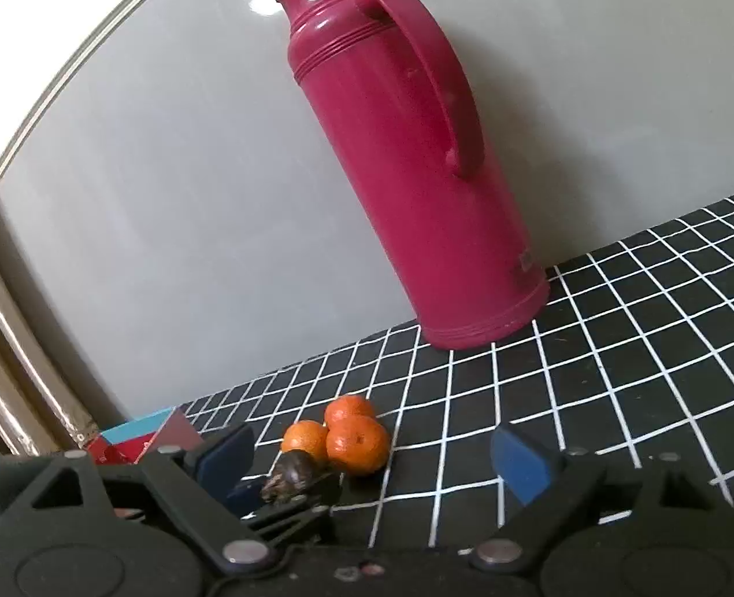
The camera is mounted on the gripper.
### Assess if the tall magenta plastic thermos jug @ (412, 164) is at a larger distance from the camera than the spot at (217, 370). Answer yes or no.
No.

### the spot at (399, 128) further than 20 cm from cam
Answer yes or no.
Yes.

